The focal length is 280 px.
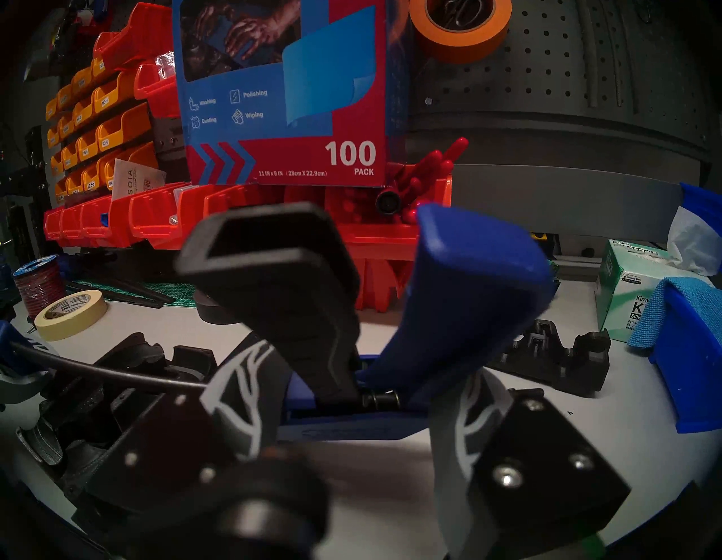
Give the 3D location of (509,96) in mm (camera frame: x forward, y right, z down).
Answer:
(299, 188, -222)

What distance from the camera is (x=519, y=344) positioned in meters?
0.218

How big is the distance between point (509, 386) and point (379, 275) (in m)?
0.159

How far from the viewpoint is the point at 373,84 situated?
0.170 m

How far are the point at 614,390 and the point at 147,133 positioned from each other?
0.769m

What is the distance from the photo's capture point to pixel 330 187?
22.8cm

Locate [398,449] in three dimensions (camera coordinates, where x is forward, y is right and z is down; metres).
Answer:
(0.167, 0.027, 0.111)

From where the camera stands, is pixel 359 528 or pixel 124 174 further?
pixel 124 174

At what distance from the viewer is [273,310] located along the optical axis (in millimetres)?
57

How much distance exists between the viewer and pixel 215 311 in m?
0.311

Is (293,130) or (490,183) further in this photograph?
(490,183)

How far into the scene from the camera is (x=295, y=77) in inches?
6.96

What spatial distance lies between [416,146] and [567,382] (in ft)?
1.066

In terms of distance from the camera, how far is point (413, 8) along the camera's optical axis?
25.0 cm

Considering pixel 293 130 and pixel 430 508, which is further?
pixel 293 130

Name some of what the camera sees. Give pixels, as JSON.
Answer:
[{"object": "black trigger", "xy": [289, 281]}]

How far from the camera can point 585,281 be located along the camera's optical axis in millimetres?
358

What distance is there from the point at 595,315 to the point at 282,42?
407 millimetres
